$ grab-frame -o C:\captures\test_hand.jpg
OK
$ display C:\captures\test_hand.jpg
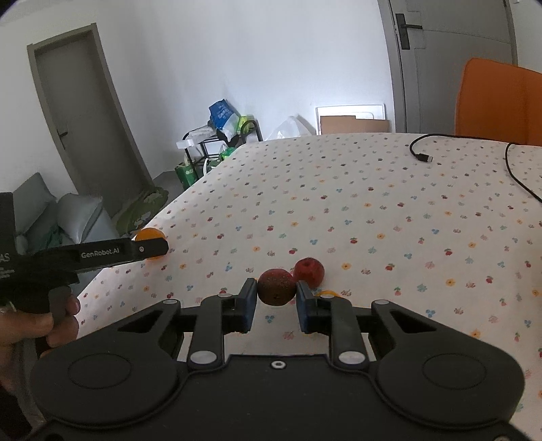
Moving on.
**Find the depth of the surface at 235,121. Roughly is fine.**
1.7 m.

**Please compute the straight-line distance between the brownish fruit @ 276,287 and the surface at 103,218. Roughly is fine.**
1.6 m.

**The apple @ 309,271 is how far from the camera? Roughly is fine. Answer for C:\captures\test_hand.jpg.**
0.2 m.

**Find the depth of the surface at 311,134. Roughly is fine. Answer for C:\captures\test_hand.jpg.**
1.7 m.

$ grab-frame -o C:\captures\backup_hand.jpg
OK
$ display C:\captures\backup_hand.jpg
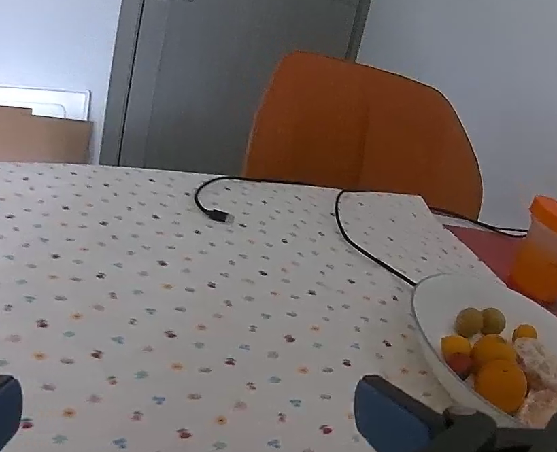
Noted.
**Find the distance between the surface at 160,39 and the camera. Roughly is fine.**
1.6 m.

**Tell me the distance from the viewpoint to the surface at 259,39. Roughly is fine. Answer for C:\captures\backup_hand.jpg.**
1.7 m.

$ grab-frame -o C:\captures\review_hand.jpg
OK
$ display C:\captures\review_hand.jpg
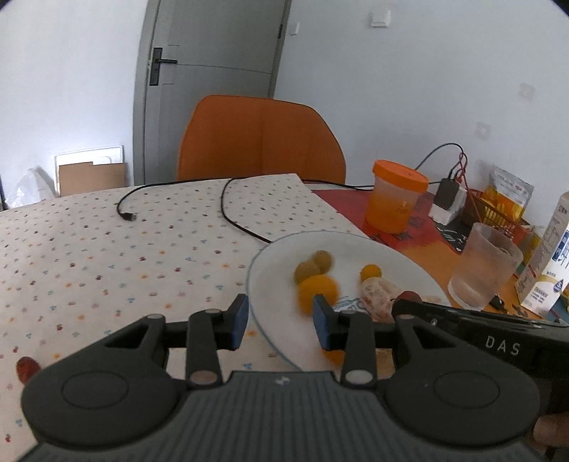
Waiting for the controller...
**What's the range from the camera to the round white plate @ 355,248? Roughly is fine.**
0.3 m.

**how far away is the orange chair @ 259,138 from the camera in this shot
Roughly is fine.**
0.7 m.

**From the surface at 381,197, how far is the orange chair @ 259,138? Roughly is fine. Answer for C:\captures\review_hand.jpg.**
0.4 m.

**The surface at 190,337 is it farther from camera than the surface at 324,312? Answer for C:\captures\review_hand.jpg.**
No.

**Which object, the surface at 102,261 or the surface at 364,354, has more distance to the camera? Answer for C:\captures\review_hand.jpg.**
The surface at 102,261.

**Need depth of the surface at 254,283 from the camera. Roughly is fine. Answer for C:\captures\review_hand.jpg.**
0.2 m.

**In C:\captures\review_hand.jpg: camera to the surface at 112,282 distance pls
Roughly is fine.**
0.2 m.

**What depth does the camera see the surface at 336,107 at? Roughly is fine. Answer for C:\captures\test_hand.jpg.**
1.5 m.

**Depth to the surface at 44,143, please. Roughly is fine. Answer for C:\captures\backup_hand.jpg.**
1.5 m.

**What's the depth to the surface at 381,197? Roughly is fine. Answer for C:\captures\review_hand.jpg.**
0.4 m.

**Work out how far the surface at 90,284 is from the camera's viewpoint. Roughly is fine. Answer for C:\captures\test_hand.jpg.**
0.3 m.

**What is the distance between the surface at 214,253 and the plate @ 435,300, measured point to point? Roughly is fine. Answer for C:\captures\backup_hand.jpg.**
0.2 m.

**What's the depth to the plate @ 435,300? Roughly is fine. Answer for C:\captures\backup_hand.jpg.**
0.4 m.

